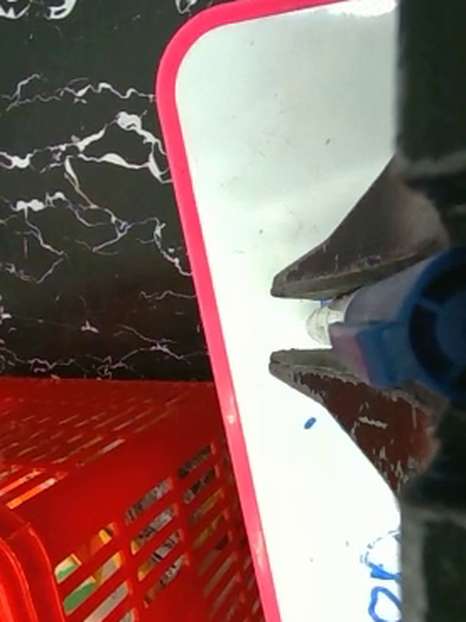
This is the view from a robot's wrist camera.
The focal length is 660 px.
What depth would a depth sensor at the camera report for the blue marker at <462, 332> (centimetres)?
The blue marker at <462, 332> appears at a camera distance of 7.0 cm.
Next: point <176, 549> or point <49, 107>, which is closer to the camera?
Of point <176, 549> and point <49, 107>, nearest the camera position is point <176, 549>.
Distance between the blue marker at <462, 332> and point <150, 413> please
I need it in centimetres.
Between the blue marker at <462, 332> and point <150, 413>, the distance is 33.0 cm.
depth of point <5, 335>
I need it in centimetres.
From the lens, point <5, 335> is about 56.1 cm away.
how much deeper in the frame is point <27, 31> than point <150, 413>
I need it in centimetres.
The depth gap between point <150, 413> and the farther point <27, 31> is 7.1 cm.
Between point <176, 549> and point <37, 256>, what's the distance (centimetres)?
The distance separating point <176, 549> and point <37, 256> is roughly 26.9 cm.
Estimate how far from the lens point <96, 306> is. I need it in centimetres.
The distance from the camera to point <96, 306> comes out to 50.0 cm.
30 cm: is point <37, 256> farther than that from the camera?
Yep
